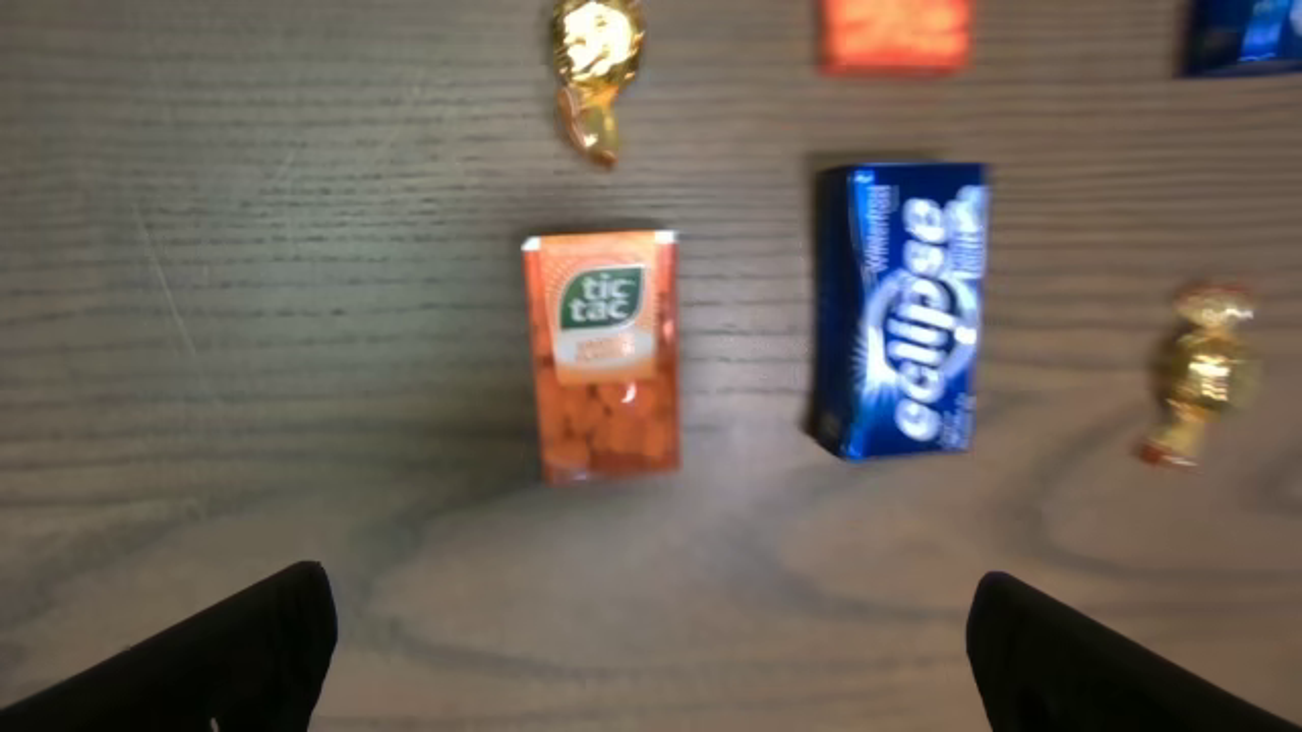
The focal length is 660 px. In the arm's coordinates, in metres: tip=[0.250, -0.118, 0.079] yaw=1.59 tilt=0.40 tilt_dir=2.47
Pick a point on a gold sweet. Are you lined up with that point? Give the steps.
Gold sweet: at (590, 49)
Spot straight below the gripper: (577, 457)
Gap right in the image ≈ 0.004 m
Gap up in the image ≈ 0.101 m
Image right, in the arm's axes = (cos(yaw), sin(yaw)) = (cos(1.59), sin(1.59)) = (-0.019, 1.000)
Image up, in the arm's axes = (-sin(yaw), cos(yaw)) = (-1.000, -0.019)
Move = gap right × image right + gap up × image up = 0.004 × (-0.019, 1.000) + 0.101 × (-1.000, -0.019) = (-0.101, 0.002) m
Goal = tip + move = (0.250, -0.118) + (-0.101, 0.002) = (0.149, -0.116) m
Length of the move = √((-0.101)² + 0.002²) = 0.101 m
Lined up (within 0.02 m)? 0.101 ≥ 0.02, so no
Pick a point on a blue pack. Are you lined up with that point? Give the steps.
Blue pack: at (902, 308)
Spot straight below the gripper: (577, 457)
Gap right in the image ≈ 0.082 m
Gap up in the image ≈ 0.039 m
Image right, in the arm's axes = (cos(yaw), sin(yaw)) = (cos(1.59), sin(1.59)) = (-0.019, 1.000)
Image up, in the arm's axes = (-sin(yaw), cos(yaw)) = (-1.000, -0.019)
Move = gap right × image right + gap up × image up = 0.082 × (-0.019, 1.000) + 0.039 × (-1.000, -0.019) = (-0.041, 0.081) m
Goal = tip + move = (0.250, -0.118) + (-0.041, 0.081) = (0.209, -0.037) m
Length of the move = √((-0.041)² + 0.081²) = 0.091 m
Lined up (within 0.02 m)? 0.091 ≥ 0.02, so no
